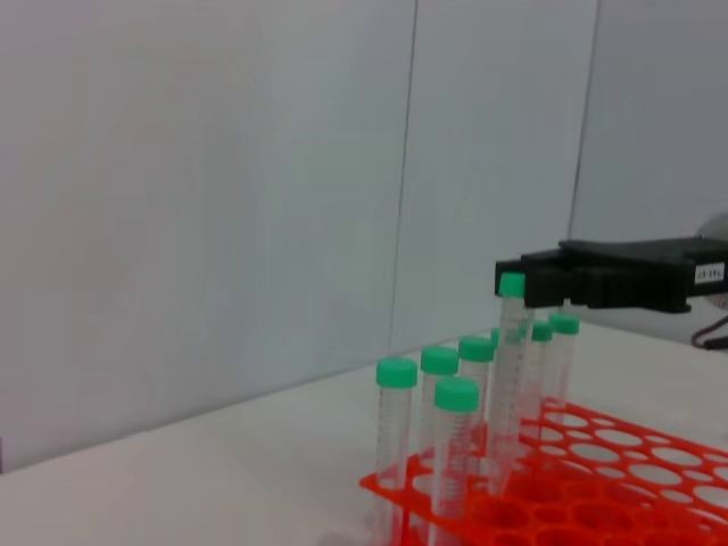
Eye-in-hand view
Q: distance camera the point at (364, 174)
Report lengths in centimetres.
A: 66.2 cm
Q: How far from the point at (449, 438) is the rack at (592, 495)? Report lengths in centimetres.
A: 9.5 cm
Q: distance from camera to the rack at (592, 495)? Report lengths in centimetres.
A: 36.8 cm
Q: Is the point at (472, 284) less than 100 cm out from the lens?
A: Yes
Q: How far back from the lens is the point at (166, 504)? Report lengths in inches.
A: 17.0 in
